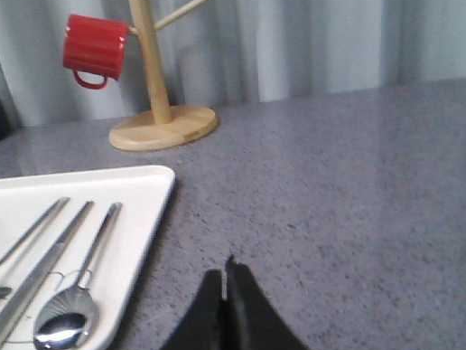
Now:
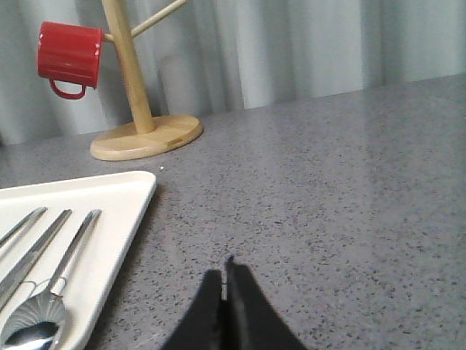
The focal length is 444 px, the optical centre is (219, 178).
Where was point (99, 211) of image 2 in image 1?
[121, 204]
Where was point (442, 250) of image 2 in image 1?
[446, 262]
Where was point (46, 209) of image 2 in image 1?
[69, 199]
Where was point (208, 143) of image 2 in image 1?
[224, 138]
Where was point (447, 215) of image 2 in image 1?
[453, 228]
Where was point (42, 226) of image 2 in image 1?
[66, 217]
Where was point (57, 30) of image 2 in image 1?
[83, 23]
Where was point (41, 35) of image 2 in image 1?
[69, 28]
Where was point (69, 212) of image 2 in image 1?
[92, 203]
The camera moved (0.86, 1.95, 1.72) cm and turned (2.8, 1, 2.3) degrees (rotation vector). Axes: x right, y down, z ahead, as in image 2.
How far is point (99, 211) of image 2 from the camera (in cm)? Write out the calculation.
Same point in image 1: (121, 204)
Lens distortion: small
Corrected for the turn = (121, 204) rotated by (-2.8, -1, -2.3) degrees = (114, 230)
Parallax in y = 230 - 211 = 19 px
Pixels from centre = 230 - 178 = 52 px
Depth = (focal length · move down - pixels from centre · move ahead) / parallax = (444 · 1.95 - 52 · 1.72) / 19 = (865.8 - 89.44) / 19 = 776.36 / 19 = 40.9 cm
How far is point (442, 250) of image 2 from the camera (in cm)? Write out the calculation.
Same point in image 1: (446, 262)
Lens distortion: small
Corrected for the turn = (446, 262) rotated by (-2.8, -1, -2.3) degrees = (442, 275)
Parallax in y = 275 - 250 = 25 px
Pixels from centre = 275 - 178 = 97 px
Depth = (focal length · move down - pixels from centre · move ahead) / parallax = (444 · 1.95 - 97 · 1.72) / 25 = (865.8 - 166.84) / 25 = 698.96 / 25 = 28.0 cm
